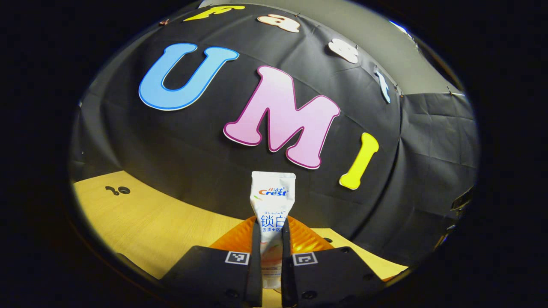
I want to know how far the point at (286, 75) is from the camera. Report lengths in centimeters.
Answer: 39.2 cm.
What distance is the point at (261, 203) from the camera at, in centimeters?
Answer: 12.8 cm.
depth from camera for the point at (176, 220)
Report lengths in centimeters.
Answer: 29.9 cm.
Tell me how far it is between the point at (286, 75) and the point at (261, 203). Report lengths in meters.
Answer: 0.461 m.
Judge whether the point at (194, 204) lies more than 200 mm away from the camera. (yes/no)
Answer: Yes.
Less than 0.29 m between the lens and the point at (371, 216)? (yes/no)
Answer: No.
